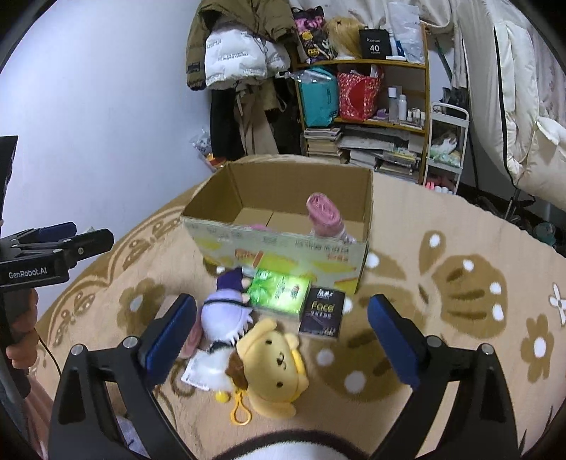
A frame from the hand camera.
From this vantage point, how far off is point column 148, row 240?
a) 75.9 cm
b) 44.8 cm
b
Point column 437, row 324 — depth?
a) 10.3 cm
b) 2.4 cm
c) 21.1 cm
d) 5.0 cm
c
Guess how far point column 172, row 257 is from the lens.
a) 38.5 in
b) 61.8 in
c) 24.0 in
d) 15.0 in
d
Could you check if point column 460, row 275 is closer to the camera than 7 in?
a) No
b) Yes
a
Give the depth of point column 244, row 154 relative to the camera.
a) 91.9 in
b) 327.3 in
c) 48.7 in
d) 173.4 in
c
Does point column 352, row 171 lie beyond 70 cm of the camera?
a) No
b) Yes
a
